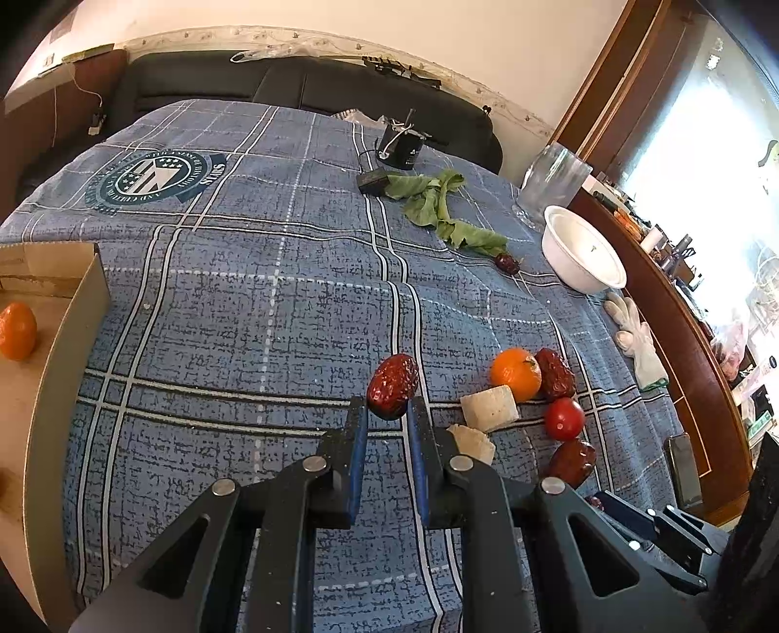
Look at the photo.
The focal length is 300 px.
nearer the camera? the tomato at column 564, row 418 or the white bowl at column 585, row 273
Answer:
tomato
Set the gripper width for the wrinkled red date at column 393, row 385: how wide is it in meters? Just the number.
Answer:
0.02
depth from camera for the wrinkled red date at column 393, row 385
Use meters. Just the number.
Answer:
0.12
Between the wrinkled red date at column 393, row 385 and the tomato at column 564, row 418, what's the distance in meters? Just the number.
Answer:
0.12
